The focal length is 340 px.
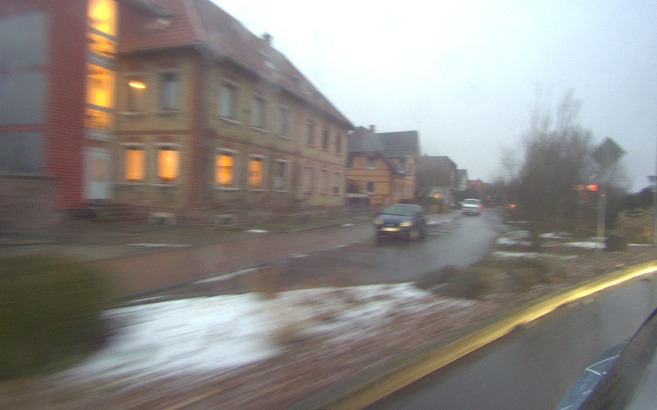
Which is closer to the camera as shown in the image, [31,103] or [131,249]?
[131,249]

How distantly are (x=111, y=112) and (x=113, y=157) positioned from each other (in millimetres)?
1897

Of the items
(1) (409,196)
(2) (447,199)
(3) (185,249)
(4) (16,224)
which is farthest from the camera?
(2) (447,199)

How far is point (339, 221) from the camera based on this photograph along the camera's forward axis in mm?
17999

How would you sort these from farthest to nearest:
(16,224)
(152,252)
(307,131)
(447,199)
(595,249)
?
(447,199), (307,131), (595,249), (16,224), (152,252)

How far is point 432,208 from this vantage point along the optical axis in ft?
119

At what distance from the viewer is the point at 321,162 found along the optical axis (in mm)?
23774

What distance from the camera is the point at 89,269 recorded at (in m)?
6.43

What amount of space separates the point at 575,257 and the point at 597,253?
1145mm

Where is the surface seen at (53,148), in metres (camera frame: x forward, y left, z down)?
(12.93, 10.31, -1.94)

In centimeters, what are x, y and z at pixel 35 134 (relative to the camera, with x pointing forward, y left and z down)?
(1306, 1112, -249)

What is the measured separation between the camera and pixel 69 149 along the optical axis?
13499mm

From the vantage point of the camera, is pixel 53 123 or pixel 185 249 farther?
pixel 53 123

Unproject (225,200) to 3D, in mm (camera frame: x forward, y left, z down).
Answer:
(15423, 4485, -50)

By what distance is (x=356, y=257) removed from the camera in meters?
9.18

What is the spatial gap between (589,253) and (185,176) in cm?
1381

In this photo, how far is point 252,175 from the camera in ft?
60.3

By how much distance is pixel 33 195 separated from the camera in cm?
938

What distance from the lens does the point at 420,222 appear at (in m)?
14.2

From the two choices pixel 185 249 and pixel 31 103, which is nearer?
pixel 185 249

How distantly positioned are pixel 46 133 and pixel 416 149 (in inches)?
1581

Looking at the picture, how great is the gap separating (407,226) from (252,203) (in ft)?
25.1

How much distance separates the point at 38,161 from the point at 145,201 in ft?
13.0
